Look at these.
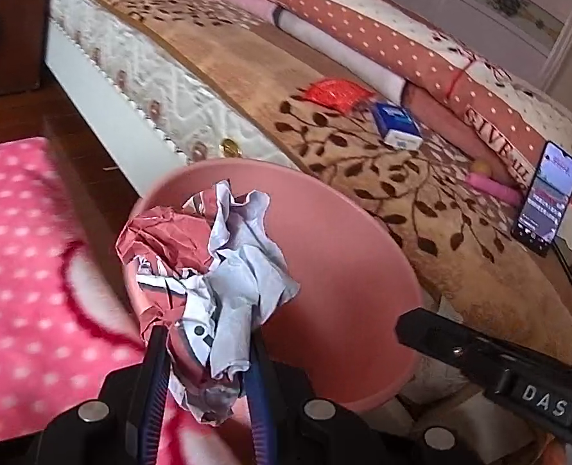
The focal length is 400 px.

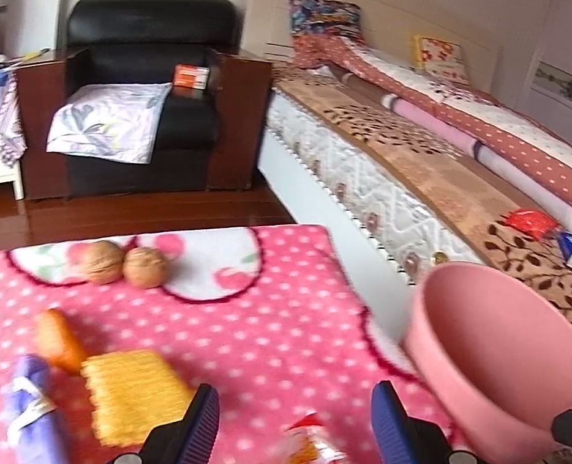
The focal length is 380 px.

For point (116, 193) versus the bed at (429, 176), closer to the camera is the bed at (429, 176).
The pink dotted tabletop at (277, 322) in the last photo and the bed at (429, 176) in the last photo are 0.523 m apart.
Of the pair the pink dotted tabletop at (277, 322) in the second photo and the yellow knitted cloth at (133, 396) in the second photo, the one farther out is the pink dotted tabletop.
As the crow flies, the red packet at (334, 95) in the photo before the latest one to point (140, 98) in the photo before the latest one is 0.425 m.
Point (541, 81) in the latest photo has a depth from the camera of 2.380 m.
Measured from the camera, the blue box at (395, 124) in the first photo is 0.509 m away.
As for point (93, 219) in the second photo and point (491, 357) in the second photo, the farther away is point (93, 219) in the second photo.
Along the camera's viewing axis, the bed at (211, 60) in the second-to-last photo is 0.576 m out.
